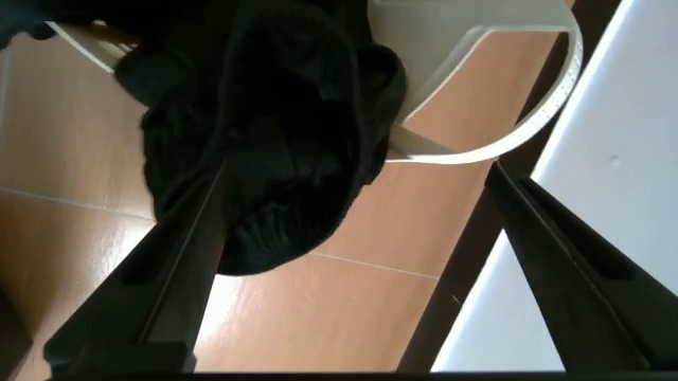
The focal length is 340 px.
The estimated depth of the surface at (481, 323) from the camera is 64 centimeters.
The straight-line distance between the surface at (616, 124) and the surface at (432, 316) is 50 centimeters.
Along the camera's viewing axis, the surface at (447, 103) is 63 centimeters out.
Between the surface at (616, 124) and the surface at (227, 354), the lens is nearest to the surface at (616, 124).
Relative to the camera, the surface at (380, 290) sits at a depth of 73 centimeters.
The depth of the surface at (432, 316) is 76 centimeters.
The surface at (625, 176) sits 48 centimeters from the camera.
